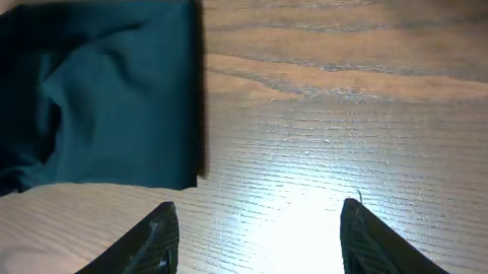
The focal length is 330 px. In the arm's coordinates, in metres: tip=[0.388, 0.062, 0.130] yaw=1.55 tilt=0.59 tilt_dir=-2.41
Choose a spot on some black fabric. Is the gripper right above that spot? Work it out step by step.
Black fabric: pixel (69, 91)
Going straight down, the gripper lands at: (342, 156)
Gap right in the image ≈ -0.260 m
Gap up in the image ≈ 0.045 m
Image right, in the arm's axes = (cos(yaw), sin(yaw)) = (cos(1.55), sin(1.55)) = (0.021, 1.000)
Image up, in the arm's axes = (-sin(yaw), cos(yaw)) = (-1.000, 0.021)
Move = gap right × image right + gap up × image up = -0.260 × (0.021, 1.000) + 0.045 × (-1.000, 0.021) = (-0.050, -0.259) m
Target = tip + move = (0.388, 0.062) + (-0.050, -0.259) = (0.338, -0.197) m
Distance to move = √((-0.050)² + (-0.259)²) = 0.264 m
Lined up (within 0.02 m)? 0.264 ≥ 0.02, so no
